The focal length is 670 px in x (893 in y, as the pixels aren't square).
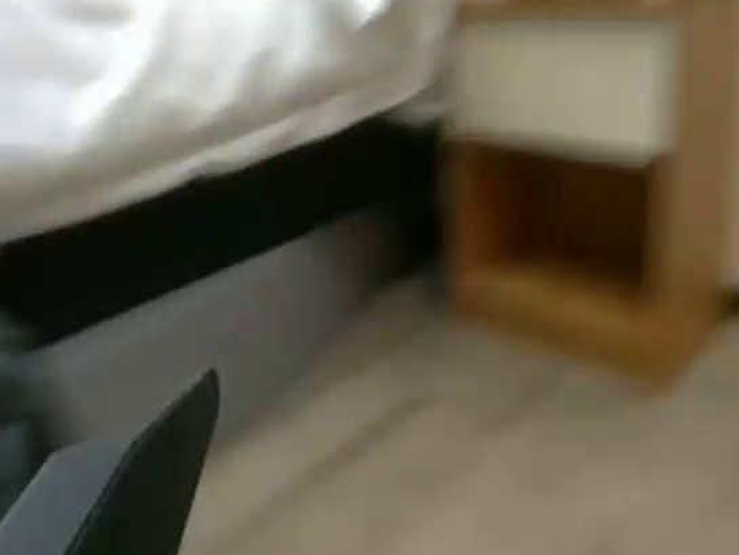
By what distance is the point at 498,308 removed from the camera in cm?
117.5

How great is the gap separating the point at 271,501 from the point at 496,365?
411mm

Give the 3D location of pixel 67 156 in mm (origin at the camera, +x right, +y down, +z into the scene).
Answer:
(-306, -92, 717)

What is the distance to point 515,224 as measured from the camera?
4.224 feet

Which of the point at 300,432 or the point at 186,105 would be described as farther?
the point at 300,432

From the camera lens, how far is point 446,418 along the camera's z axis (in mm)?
978

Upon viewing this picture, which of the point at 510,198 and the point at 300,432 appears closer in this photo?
the point at 300,432

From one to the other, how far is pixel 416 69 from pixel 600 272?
0.435m

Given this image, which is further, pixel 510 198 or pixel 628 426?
pixel 510 198

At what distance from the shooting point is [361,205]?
1.157m

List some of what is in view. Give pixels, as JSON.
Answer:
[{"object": "wooden nightstand", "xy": [597, 164]}]

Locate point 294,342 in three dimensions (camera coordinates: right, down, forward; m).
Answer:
(-0.116, 0.078, 1.088)

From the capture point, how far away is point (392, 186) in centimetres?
119.3

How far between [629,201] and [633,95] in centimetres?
37.1

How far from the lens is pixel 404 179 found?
3.949ft

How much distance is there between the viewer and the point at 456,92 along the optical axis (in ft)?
3.615

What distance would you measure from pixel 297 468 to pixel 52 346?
1.049 ft

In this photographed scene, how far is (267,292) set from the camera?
1.025m
